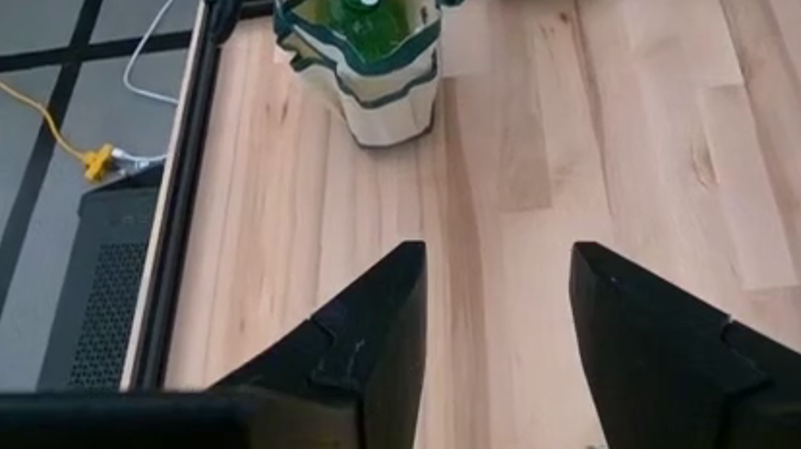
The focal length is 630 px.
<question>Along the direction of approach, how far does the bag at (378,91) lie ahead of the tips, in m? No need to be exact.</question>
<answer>That'd be 0.39 meters.</answer>
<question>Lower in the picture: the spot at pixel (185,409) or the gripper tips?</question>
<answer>In the picture, the spot at pixel (185,409) appears lower than the gripper tips.</answer>
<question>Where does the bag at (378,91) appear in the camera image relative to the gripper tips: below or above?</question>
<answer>In the camera image, the bag at (378,91) is above the gripper tips.</answer>
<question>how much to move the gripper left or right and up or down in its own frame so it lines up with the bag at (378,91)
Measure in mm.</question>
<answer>Shift 65 millimeters to the left and 58 millimeters down.</answer>
